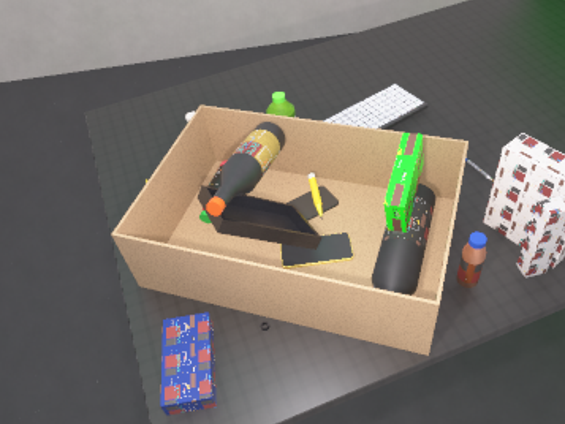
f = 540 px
Is the gap between the camera and the spot at (480,7) smaller than 100 cm?
no

Is it more than 50 cm from the camera to the bottle at (472,260)?
yes

Estimate how far from the lens the tray at (261,215) is. (Unit: cm) Just the number.
113.3

I want the one farther from the camera, the box at (404,182) or the spot at (154,236).
spot at (154,236)

Does the spot at (192,255) appear deeper in the image than the spot at (182,176)?
no

